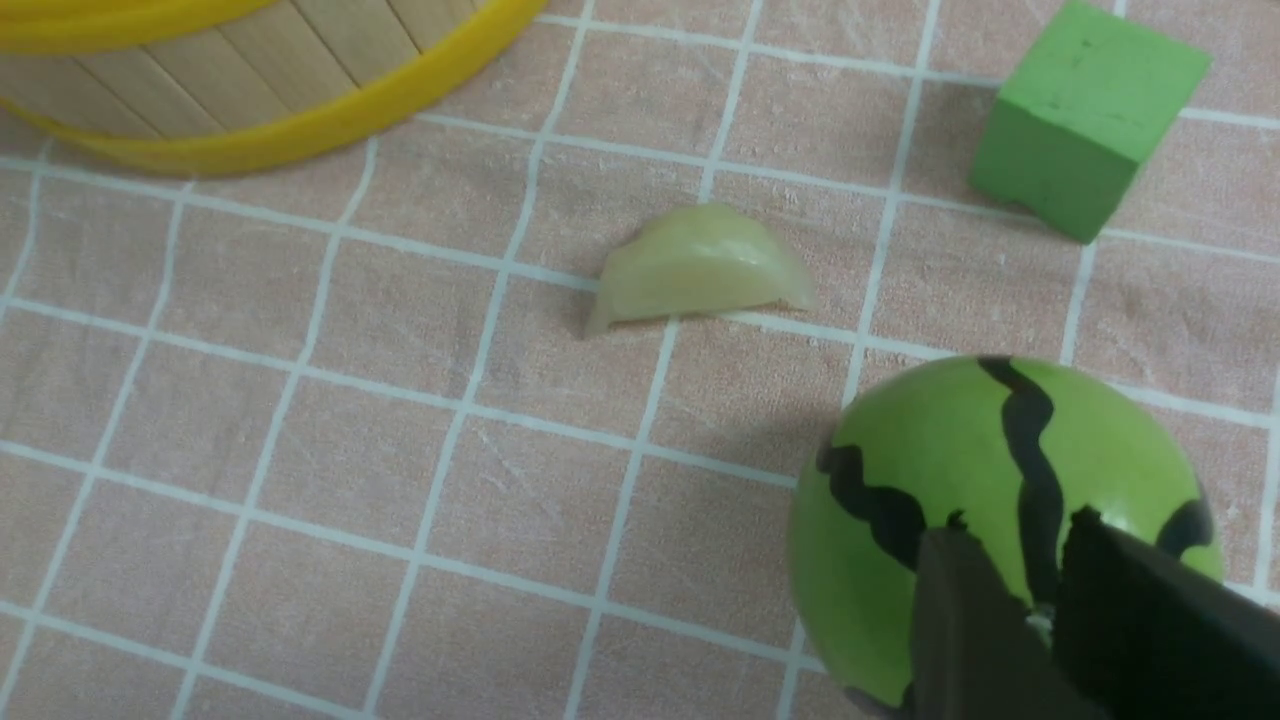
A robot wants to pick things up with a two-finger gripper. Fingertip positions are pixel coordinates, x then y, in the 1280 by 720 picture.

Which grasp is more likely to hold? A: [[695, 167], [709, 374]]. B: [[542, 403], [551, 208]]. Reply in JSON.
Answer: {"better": "A", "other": "misses"}

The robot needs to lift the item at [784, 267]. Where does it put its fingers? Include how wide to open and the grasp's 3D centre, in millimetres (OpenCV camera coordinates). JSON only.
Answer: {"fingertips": [[692, 185], [699, 354]], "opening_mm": 47, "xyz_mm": [10, -28, 235]}

